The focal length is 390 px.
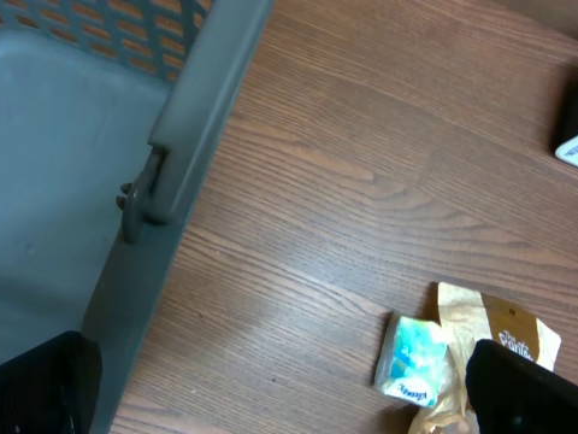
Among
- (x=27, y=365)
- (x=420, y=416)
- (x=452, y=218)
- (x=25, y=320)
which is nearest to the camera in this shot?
(x=27, y=365)

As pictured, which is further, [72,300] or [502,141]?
[502,141]

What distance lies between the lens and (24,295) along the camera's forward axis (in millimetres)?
343

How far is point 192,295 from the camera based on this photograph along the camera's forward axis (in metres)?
0.37

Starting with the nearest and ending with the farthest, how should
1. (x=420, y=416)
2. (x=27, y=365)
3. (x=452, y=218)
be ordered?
(x=27, y=365), (x=420, y=416), (x=452, y=218)

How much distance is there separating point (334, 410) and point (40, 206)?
33.6cm

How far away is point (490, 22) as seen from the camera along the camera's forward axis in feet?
1.49

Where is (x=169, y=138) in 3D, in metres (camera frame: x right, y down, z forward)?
(-0.051, -0.034, 0.166)

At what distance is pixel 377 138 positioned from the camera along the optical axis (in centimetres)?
41.4

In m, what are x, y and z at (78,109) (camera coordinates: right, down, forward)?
(-0.205, -0.105, 0.374)

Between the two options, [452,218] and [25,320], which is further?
[452,218]

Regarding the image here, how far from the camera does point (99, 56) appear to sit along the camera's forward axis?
1.220ft

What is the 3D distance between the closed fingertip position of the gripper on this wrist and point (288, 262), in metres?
0.29

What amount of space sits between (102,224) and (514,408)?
1.180 ft

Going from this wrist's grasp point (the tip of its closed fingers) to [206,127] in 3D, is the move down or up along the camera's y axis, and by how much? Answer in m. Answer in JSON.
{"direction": "up", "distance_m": 0.073}

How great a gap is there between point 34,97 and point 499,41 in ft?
1.65

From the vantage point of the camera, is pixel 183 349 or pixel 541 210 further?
pixel 541 210

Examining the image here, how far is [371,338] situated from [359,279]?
0.06 m

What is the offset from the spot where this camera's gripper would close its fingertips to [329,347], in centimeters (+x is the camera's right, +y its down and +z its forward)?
(4.2, 9.2, 28.2)

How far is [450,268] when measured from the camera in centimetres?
40.6

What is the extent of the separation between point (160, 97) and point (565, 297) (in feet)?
1.54

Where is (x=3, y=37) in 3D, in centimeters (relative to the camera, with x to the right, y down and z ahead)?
(-27.7, -17.3, 36.9)

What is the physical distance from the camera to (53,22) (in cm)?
33.7

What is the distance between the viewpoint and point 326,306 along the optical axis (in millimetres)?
382

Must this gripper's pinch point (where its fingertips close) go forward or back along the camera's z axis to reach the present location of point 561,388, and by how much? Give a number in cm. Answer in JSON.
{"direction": "back", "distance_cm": 2.6}

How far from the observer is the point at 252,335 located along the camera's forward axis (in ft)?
1.21

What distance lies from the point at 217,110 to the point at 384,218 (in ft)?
0.88
